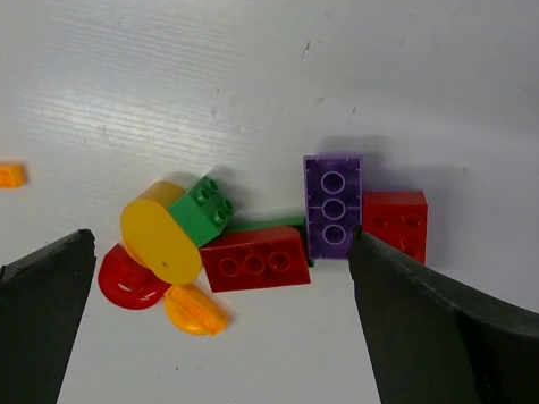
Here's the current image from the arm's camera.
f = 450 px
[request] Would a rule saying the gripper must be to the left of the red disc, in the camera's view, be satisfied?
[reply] No
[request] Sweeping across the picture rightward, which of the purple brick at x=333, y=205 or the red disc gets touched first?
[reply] The red disc
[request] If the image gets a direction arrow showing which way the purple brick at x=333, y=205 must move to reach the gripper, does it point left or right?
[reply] Left
